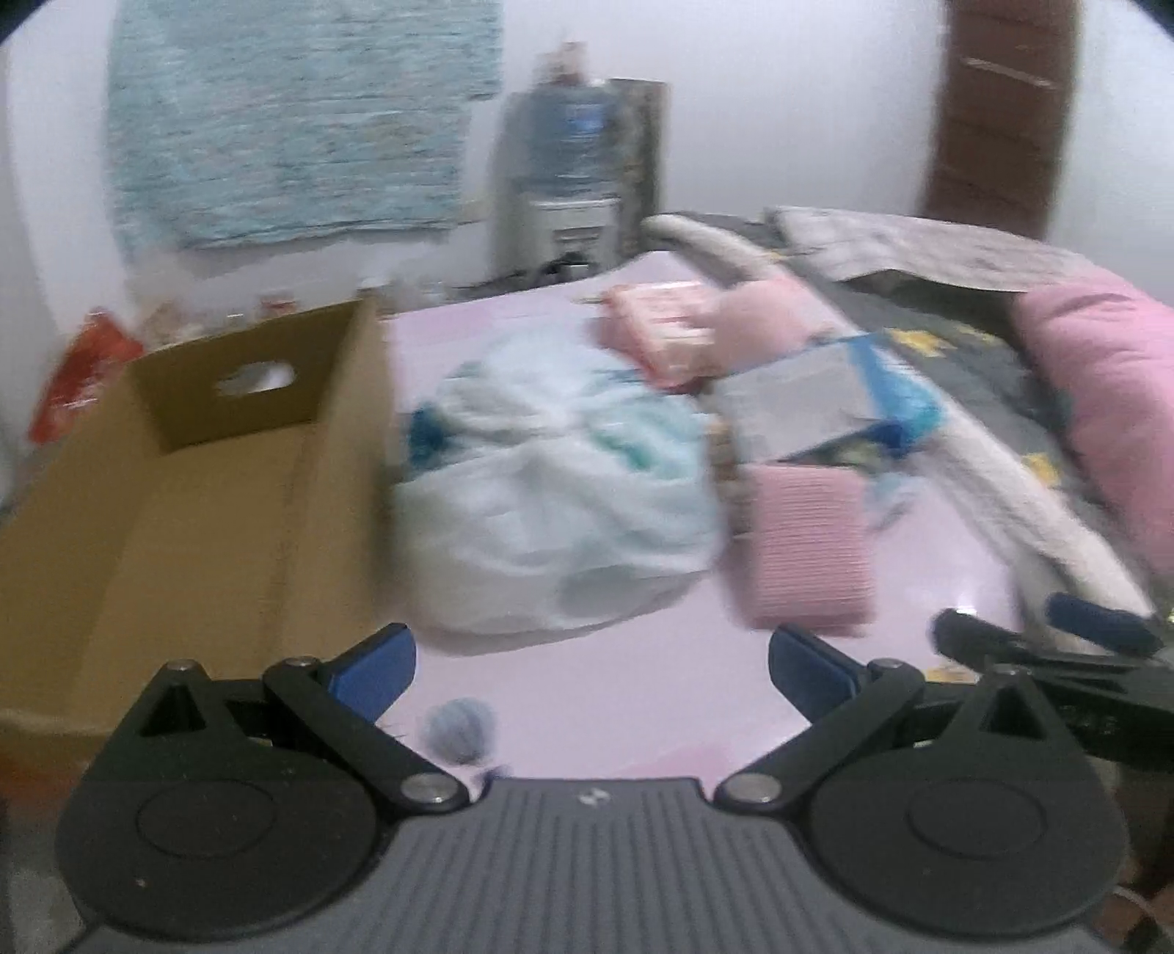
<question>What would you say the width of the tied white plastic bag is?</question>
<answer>~7.5 inches</answer>
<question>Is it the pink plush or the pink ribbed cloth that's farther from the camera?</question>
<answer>the pink plush</answer>
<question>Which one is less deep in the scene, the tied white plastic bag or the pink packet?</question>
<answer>the tied white plastic bag</answer>
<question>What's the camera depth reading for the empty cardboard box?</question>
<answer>~16.1 inches</answer>
